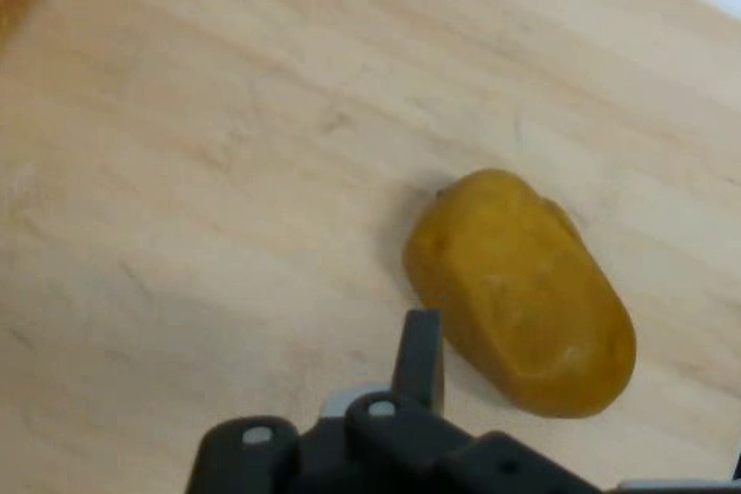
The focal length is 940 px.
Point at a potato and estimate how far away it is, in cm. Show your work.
Location: (524, 293)
Edge pixels: (444, 191), (602, 408)
Apparent size = √((602 - 444)² + (408 - 191)²) = 268 px
True size ≈ 9.0 cm
Depth = focal length · true size / apparent size = 940 · 9.0 / 268 = 31.6 cm
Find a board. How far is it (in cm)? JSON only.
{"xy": [229, 163], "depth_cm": 34.3}
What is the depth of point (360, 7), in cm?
38.0
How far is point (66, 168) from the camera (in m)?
0.327
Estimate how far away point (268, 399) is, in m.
0.322
